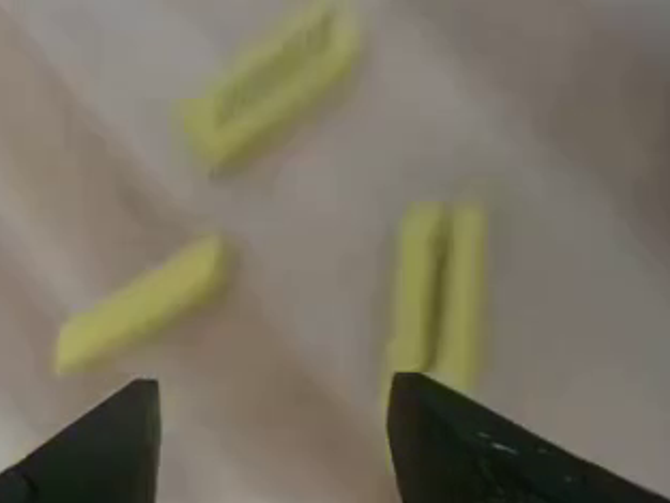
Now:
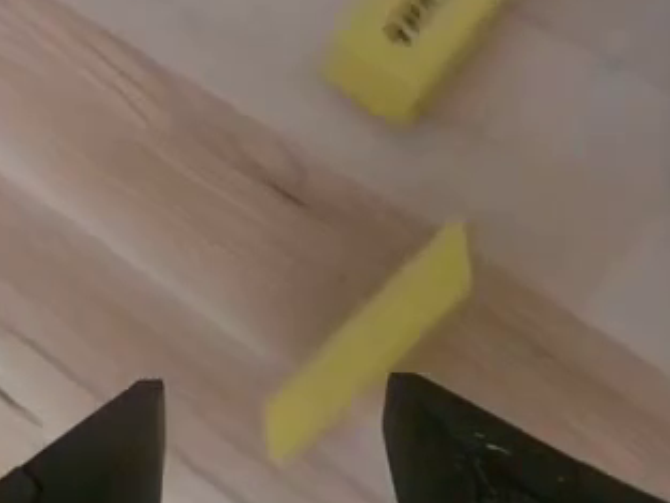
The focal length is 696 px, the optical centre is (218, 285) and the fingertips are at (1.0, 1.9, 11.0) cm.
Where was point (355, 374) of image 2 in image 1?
[127, 322]
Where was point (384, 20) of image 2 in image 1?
[214, 107]
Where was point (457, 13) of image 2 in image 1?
[258, 116]
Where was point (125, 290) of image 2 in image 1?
out of view
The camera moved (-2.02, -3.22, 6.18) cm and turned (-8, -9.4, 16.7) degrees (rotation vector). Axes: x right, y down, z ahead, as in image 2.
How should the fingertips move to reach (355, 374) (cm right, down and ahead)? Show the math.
In image 1: (127, 322)
Lens distortion: small
Without the rotation = (127, 322) rotated by (8, 9.4, -16.7) degrees = (241, 234)
Disparity in y = 234 - 374 = -140 px
Pixels from centre = 234 - 285 = -51 px
Depth = (focal length * move down - pixels from centre * move ahead) / disparity = (696 * (-3.22) - (-51) * 6.18) / (-140) = (-2241.12 - (-315.18)) / (-140) = -1925.94 / (-140) = 13.8 cm
Right of the camera = (x - centre x) * depth / focal length = (355 - 218) * 13.8 / 696 = 2.7 cm
Down from the camera = (y - centre y) * depth / focal length = (374 - 285) * 13.8 / 696 = 1.8 cm
Offset = (right, down, depth) - fingertips = (2.7, 1.8, 13.8) - (1.0, 1.9, 11.0) = (1.7, -0.1, 2.8) cm
Between the fingers? no
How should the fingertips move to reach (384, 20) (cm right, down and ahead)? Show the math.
In image 1: (214, 107)
Lens distortion: small
Without the rotation = (214, 107) rotated by (8, 9.4, -16.7) degrees = (261, -9)
Disparity in x = 261 - 384 = -123 px
Pixels from centre = 261 - 218 = 43 px
Depth = (focal length * move right - pixels from centre * move ahead) / disparity = (696 * (-2.02) - 43 * 6.18) / (-123) = (-1405.92 - 265.74) / (-123) = -1671.66 / (-123) = 13.6 cm
Right of the camera = (x - centre x) * depth / focal length = (384 - 218) * 13.6 / 696 = 3.2 cm
Down from the camera = (y - centre y) * depth / focal length = (20 - 285) * 13.6 / 696 = -5.2 cm
Offset = (right, down, depth) - fingertips = (3.2, -5.2, 13.6) - (1.0, 1.9, 11.0) = (2.2, -7.1, 2.6) cm
Between the fingers? no
